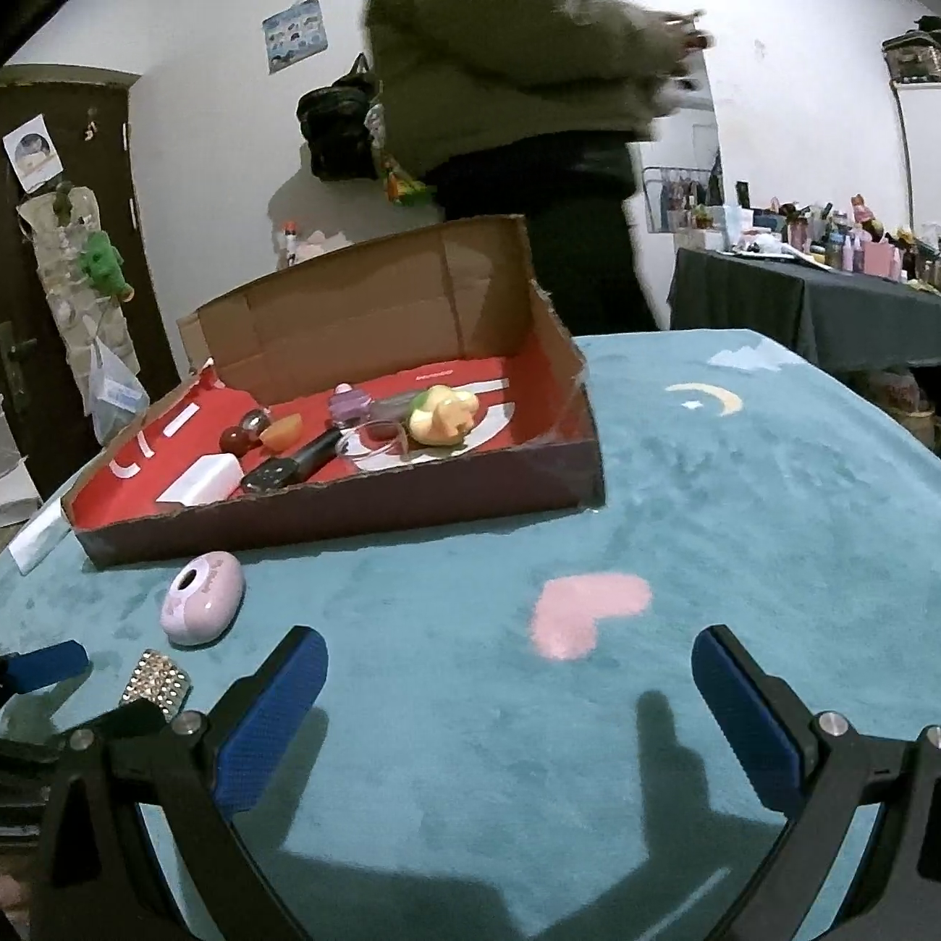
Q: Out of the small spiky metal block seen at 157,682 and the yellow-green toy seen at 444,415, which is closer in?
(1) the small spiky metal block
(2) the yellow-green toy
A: (1)
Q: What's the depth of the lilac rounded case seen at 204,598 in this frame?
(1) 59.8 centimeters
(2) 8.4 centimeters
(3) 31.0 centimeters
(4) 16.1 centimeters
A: (4)
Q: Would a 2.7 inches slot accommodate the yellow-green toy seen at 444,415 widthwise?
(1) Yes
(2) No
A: (1)
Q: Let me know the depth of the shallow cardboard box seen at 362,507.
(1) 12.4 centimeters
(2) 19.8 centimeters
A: (2)
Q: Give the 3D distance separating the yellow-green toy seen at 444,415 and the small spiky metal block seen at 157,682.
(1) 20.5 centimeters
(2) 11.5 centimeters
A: (1)
